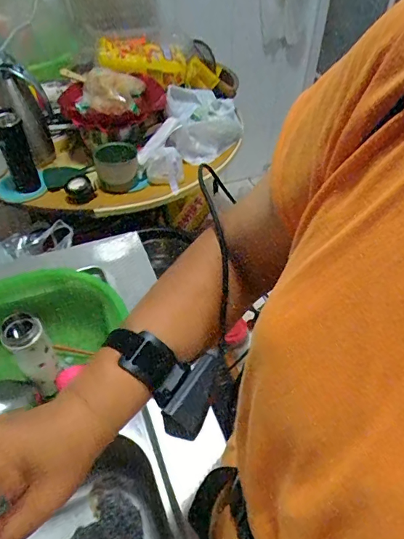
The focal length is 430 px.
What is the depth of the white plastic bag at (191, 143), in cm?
103.4
